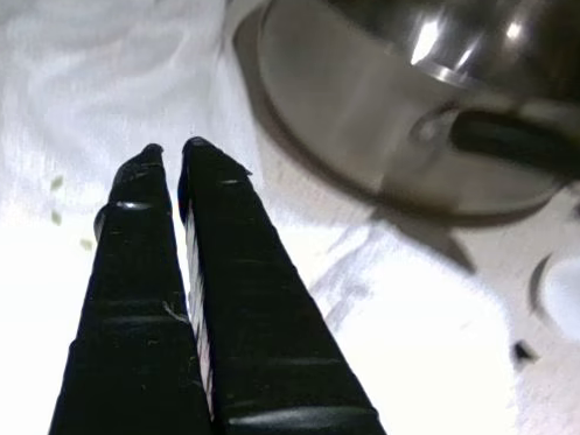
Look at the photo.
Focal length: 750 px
Give me the depth of the point at <8, 425>. (in mm) Roughly is fine.
Answer: 321
What is the direct line distance between the point at <8, 425> and the point at <417, 23>? (in mm) Roughly is fine.
Answer: 452
If I drew a straight line from the point at <439, 195> to the point at <498, 131>, how long would it be? (in mm) Roughly is fine.
Answer: 109
Tell me how far into the scene the point at <530, 408> sits, measured from the camera. (in mm) Roughly is fine.
Answer: 449
Next, the distance between the point at <84, 72> and the point at <336, 20>. (in mm) Roughly is fine.
Answer: 173
How much farther from the camera is the point at <417, 23> than the point at <84, 72>? (in mm) Roughly is fine.
Answer: 130
What distance is the point at <336, 20> from the camera at? (in mm) Roughly is fine.
Answer: 451
